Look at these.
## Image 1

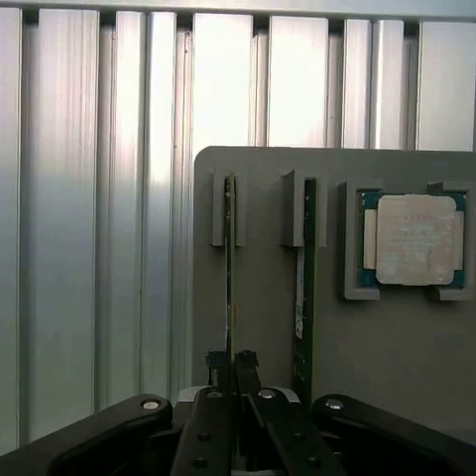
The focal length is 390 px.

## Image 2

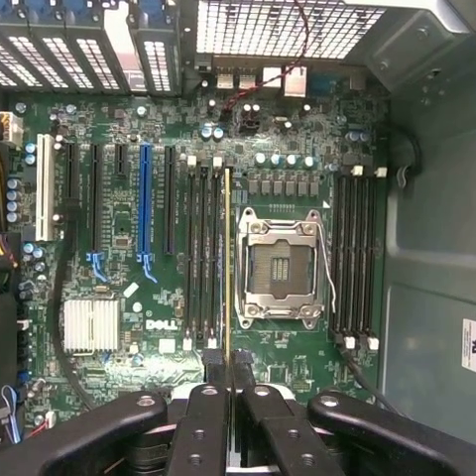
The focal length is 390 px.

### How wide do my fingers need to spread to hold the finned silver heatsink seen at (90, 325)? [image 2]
Around 47 millimeters.

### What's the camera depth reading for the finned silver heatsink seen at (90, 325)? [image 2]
Around 327 millimeters.

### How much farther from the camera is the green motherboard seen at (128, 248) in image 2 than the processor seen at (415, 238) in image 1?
147 millimeters.

